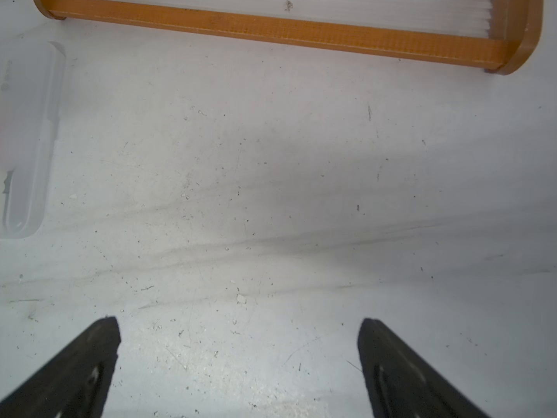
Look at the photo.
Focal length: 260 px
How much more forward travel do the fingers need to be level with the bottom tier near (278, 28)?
About 237 mm along the axis.
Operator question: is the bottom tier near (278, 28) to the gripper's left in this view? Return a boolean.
false
